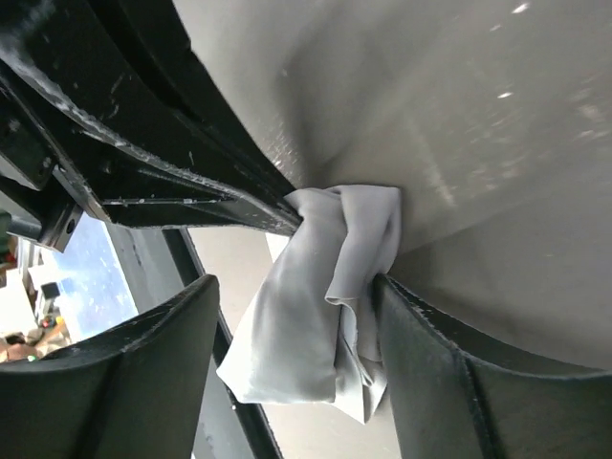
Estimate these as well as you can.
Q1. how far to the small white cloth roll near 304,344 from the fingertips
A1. 2.4 cm from the fingertips.

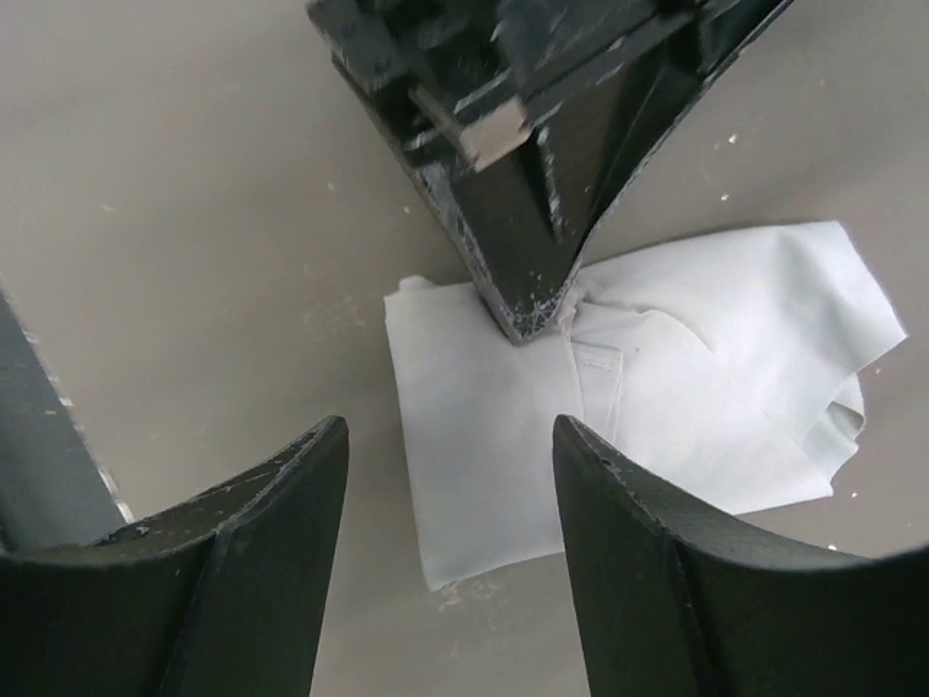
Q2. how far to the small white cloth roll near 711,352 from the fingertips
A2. 10.1 cm from the fingertips.

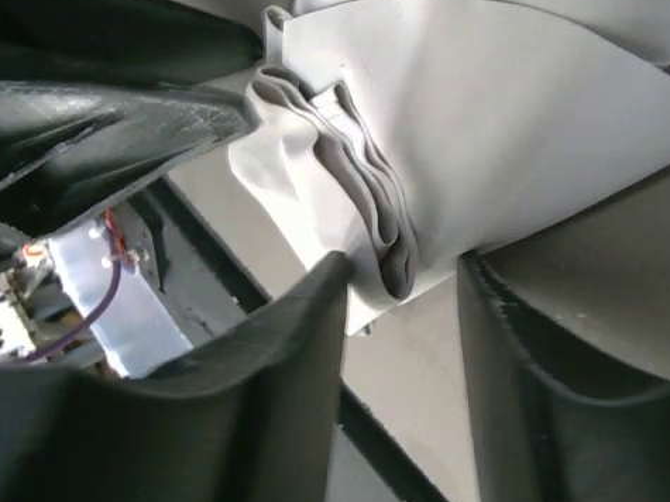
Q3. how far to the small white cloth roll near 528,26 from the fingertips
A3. 7.3 cm from the fingertips.

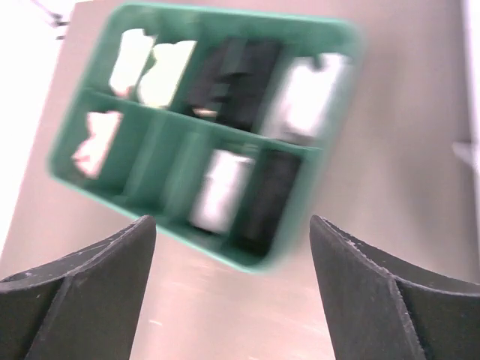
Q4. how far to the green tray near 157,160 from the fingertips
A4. 22.3 cm from the fingertips.

